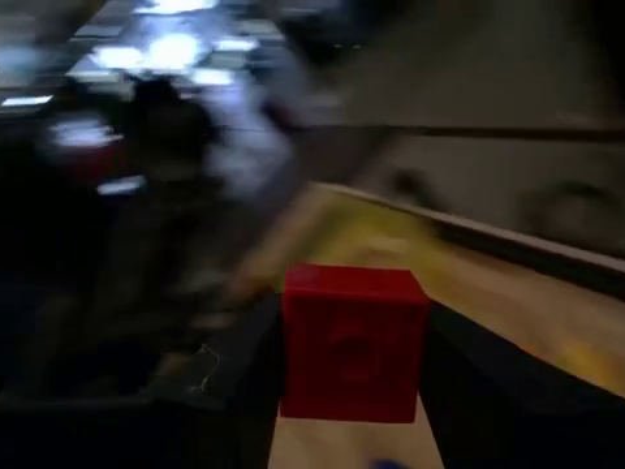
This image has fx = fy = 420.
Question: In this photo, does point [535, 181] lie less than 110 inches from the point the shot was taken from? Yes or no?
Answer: Yes

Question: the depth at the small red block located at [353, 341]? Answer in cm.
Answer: 9.1

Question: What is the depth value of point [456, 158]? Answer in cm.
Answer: 214.0

